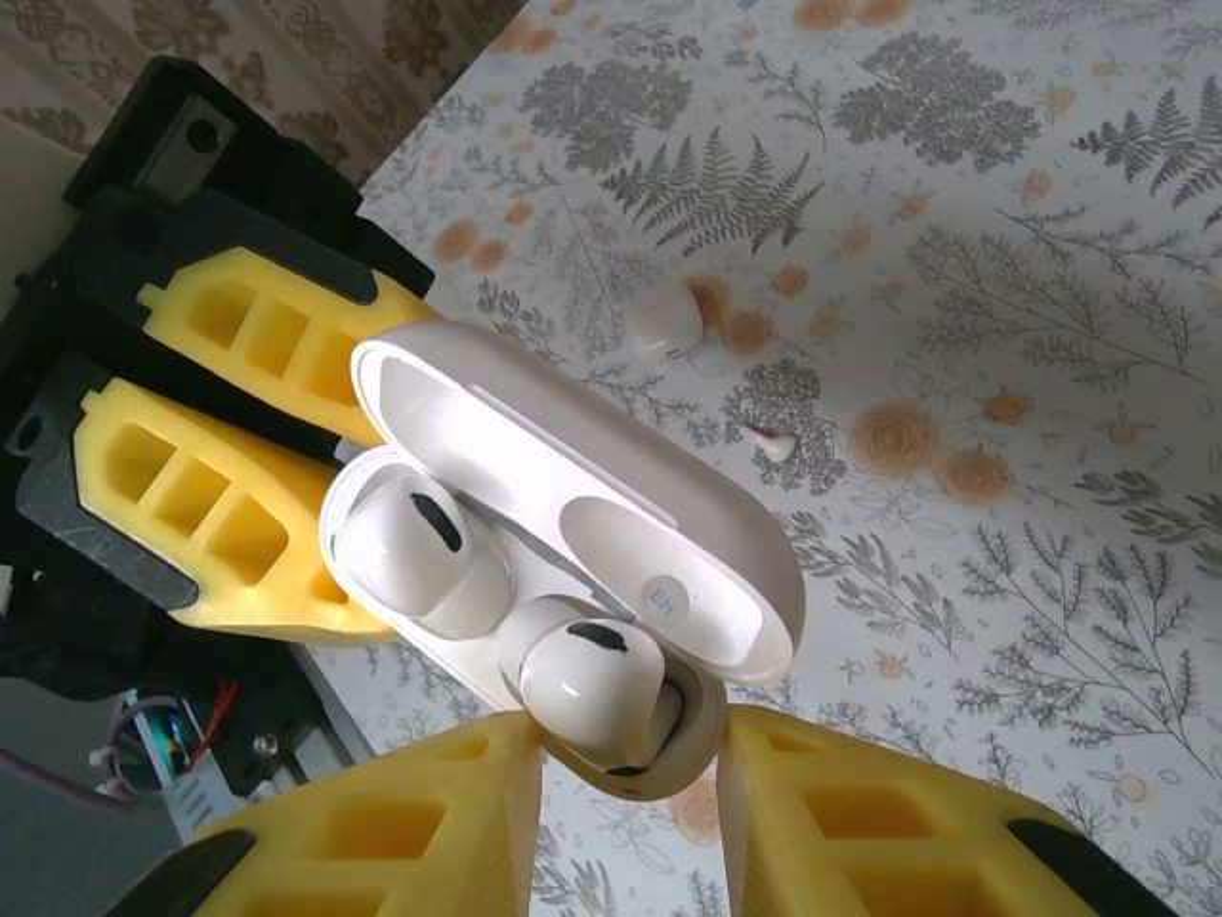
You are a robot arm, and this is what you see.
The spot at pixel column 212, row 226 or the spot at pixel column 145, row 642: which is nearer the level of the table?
spot at pixel column 145, row 642
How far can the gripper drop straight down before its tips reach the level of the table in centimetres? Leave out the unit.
27.0
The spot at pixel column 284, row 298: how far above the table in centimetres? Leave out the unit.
29.6
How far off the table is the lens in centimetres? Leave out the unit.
36.2
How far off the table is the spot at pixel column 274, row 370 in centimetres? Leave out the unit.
29.2
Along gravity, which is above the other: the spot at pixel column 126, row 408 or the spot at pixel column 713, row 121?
spot at pixel column 126, row 408
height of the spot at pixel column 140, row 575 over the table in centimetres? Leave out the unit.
29.1
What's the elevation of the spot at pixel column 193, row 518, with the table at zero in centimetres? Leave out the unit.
28.9
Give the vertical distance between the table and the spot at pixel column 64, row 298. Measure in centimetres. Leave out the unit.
30.5
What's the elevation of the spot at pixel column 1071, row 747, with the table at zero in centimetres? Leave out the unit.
0.0
